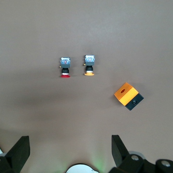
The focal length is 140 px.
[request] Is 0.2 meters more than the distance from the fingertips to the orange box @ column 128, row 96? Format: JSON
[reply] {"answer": false}
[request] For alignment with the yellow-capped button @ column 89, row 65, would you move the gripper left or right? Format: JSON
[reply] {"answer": "right"}
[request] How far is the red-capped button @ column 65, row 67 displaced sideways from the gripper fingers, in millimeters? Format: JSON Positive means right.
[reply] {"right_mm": -39}
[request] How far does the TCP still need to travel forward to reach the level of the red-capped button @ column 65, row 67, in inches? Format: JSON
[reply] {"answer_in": 14.6}
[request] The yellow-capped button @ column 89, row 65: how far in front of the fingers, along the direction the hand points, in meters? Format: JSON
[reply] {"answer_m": 0.381}
